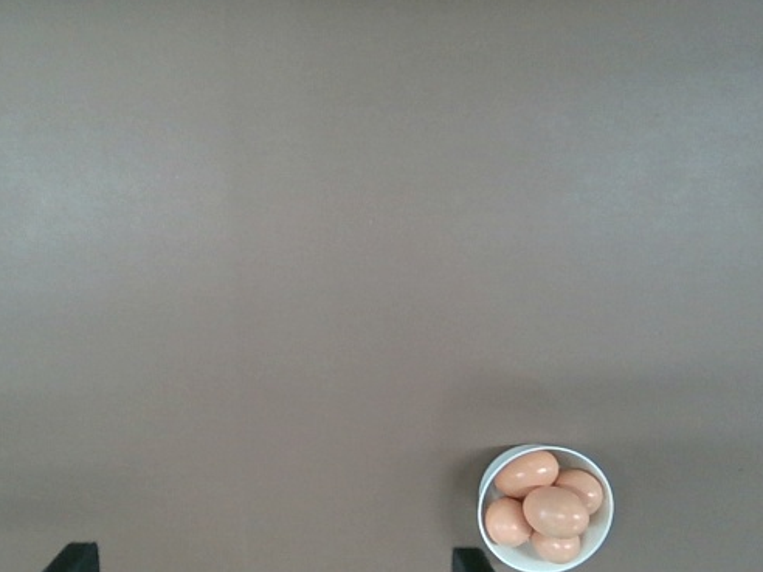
As the wrist camera sees it, which direction, left or right, takes the gripper away from contact with the orange-brown egg at pixel (507, 526)?
left

Of the left or right border of the picture, which does the orange-brown egg at pixel (507, 526) sit away from?
left

